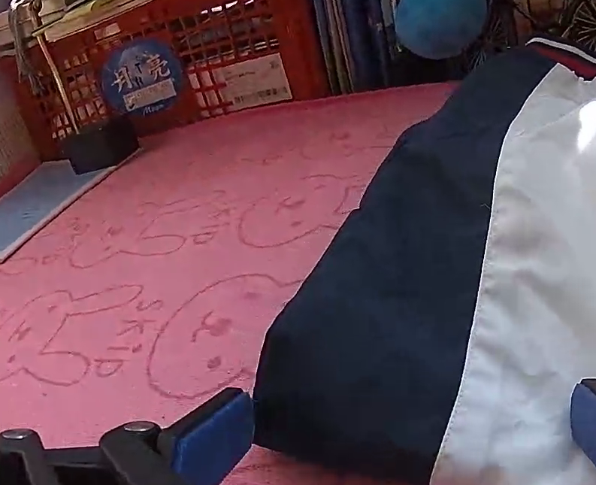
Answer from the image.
Less than 40 centimeters from the camera: is that where pixel [494, 305] is? Answer in JSON. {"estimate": true}
Less than 20 centimeters from the camera: is that where pixel [200, 96] is? Answer in JSON. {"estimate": false}
Less than 32 centimeters from the camera: is that where pixel [520, 245] is? Answer in JSON. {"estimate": true}
